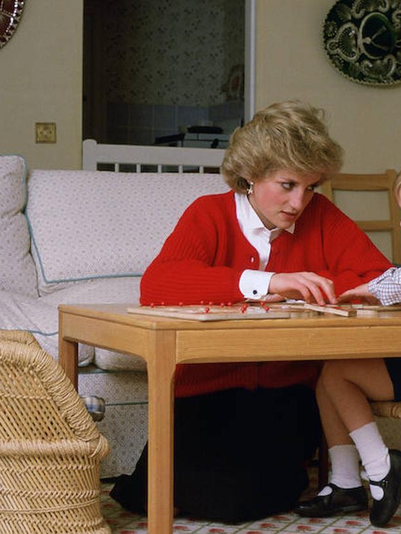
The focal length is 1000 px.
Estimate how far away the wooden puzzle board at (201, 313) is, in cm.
184.3
